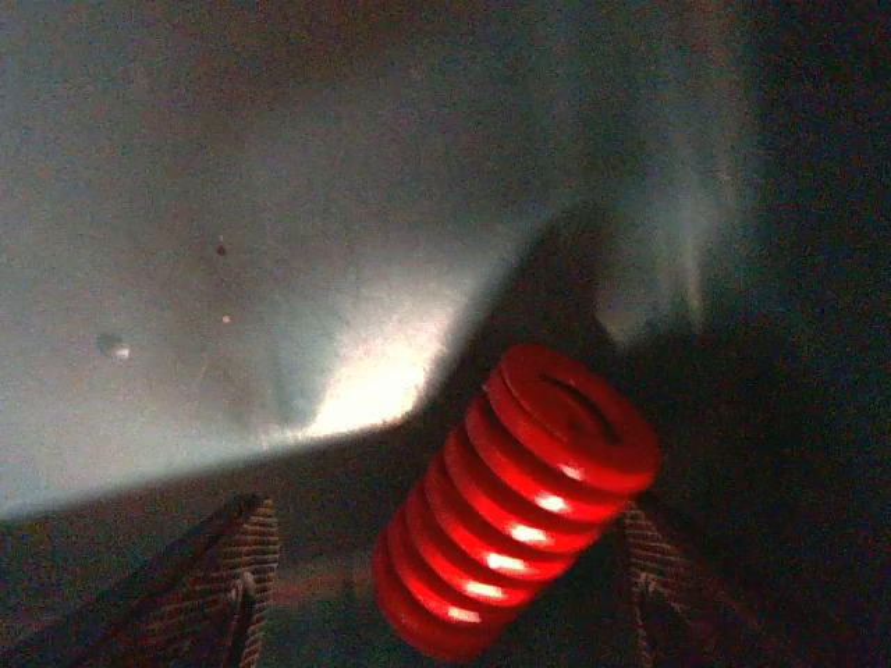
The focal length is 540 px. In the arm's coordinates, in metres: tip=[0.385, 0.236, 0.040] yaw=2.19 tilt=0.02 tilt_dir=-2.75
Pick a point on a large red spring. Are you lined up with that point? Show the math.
Large red spring: pixel (513, 498)
Going straight down, the gripper lands at: (446, 517)
Offset right in the image ~ 0.010 m
Offset up in the image ~ 0.011 m
Image right, in the arm's axes = (cos(yaw), sin(yaw)) = (cos(2.19), sin(2.19)) = (-0.580, 0.814)
Image up, in the arm's axes = (-sin(yaw), cos(yaw)) = (-0.814, -0.580)
Move = offset right * image right + offset up * image up = 0.010 * (-0.580, 0.814) + 0.011 * (-0.814, -0.580) = (-0.015, 0.002) m
New position = tip + move = (0.385, 0.236) + (-0.015, 0.002) = (0.370, 0.238) m
Distance to move = sqrt((-0.015)**2 + 0.002**2) = 0.015 m
Lined up (within 0.02 m)? 0.015 < 0.02, so yes
